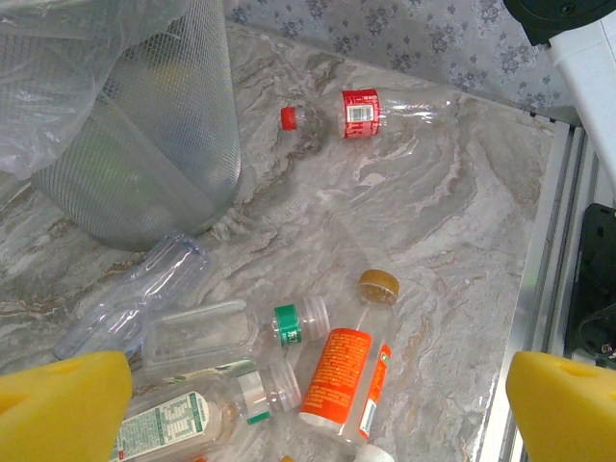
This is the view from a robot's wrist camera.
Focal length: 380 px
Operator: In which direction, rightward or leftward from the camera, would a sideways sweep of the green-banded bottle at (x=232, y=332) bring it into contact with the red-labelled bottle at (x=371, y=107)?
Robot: Rightward.
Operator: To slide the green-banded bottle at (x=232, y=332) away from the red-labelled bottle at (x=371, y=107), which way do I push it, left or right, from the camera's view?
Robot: Left.
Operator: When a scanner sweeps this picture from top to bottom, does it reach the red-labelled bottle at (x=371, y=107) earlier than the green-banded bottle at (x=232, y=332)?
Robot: Yes.
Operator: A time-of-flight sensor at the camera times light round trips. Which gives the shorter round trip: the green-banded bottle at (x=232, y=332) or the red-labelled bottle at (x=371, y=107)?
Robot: The green-banded bottle.
